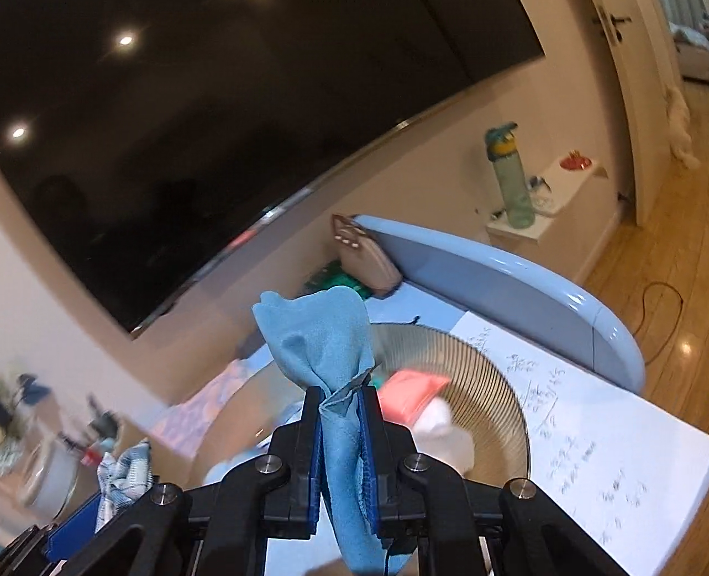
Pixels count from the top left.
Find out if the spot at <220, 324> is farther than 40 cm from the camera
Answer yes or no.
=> Yes.
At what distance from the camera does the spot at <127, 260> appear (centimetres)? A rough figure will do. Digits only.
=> 32
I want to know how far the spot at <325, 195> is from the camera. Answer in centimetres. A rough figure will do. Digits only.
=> 54
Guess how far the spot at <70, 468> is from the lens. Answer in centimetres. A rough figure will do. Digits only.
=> 16
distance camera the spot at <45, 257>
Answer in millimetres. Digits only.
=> 331
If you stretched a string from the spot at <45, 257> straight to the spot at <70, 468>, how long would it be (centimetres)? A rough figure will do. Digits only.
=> 33
